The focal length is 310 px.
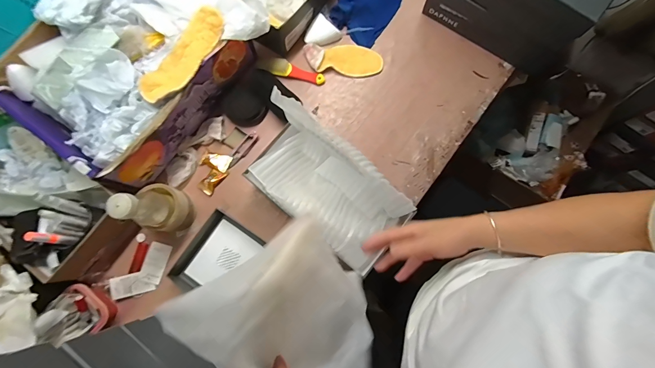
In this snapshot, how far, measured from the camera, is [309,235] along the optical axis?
31.4 centimetres

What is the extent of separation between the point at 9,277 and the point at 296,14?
72.6 cm

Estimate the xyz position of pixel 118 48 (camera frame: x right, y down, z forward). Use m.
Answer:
(-0.378, -0.245, 0.567)

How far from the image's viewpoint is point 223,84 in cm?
65.3

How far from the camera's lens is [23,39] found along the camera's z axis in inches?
22.87

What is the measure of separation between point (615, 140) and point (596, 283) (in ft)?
4.18

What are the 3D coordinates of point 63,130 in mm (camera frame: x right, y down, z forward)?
(-534, -109, 635)

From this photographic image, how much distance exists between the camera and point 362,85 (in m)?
0.72

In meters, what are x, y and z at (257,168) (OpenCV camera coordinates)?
(-0.130, -0.029, 0.581)

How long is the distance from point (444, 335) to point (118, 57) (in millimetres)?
669

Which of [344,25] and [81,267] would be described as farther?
[344,25]

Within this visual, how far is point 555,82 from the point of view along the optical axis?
1.06 meters

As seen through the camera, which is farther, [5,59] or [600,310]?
[5,59]

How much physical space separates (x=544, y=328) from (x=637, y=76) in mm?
1178

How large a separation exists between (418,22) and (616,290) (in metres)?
0.69

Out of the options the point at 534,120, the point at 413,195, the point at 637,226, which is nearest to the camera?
the point at 637,226

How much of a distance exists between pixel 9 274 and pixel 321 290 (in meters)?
0.57

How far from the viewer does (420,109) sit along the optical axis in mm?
697

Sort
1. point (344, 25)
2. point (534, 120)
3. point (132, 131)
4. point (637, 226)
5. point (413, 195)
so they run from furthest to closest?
point (534, 120), point (344, 25), point (413, 195), point (132, 131), point (637, 226)

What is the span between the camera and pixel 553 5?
0.54m

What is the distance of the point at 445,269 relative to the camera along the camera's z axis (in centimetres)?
49.5

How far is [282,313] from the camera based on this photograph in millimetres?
334

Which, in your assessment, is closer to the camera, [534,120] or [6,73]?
[6,73]
